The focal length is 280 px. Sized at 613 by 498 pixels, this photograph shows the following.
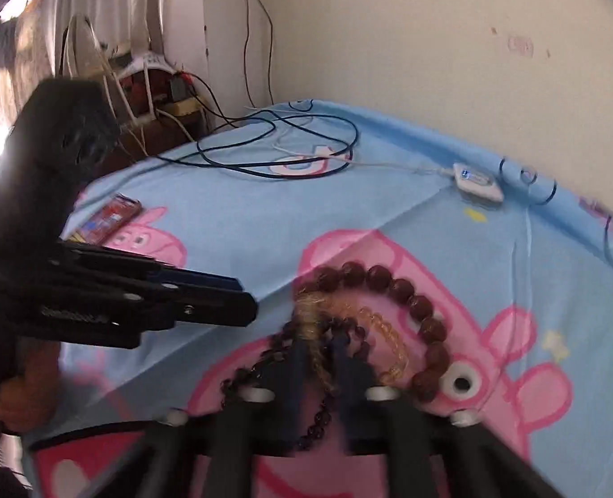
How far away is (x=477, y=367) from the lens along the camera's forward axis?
0.125 meters

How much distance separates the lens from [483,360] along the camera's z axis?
0.418ft

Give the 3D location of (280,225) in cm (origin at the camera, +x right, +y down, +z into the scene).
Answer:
(-2.2, -2.0, 23.4)

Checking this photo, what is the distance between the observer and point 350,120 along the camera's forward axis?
0.447 m

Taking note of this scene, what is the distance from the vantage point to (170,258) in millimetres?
209

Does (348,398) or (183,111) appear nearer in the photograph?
(348,398)

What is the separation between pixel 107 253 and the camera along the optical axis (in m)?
0.143

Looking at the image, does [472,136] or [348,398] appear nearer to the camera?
[348,398]

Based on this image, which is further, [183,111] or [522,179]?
[183,111]

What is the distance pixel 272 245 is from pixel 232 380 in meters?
0.112

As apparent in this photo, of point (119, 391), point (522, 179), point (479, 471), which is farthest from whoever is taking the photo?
point (522, 179)

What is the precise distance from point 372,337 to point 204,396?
0.324 ft

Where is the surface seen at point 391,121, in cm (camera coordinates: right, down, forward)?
(13.2, -20.8, 39.3)

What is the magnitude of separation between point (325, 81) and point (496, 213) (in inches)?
16.23

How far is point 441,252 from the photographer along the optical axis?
0.201 m

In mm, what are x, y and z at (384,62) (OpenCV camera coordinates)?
(123, -313, 366)

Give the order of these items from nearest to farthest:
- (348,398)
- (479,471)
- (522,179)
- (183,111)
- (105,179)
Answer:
(479,471) → (348,398) → (522,179) → (105,179) → (183,111)

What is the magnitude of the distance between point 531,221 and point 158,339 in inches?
14.76

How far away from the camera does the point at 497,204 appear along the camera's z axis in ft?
0.842

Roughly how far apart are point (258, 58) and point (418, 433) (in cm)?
73.3

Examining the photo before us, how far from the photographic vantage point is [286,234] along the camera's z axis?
224 millimetres

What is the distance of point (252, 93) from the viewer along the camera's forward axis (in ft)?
1.953

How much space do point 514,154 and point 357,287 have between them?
31.1 cm
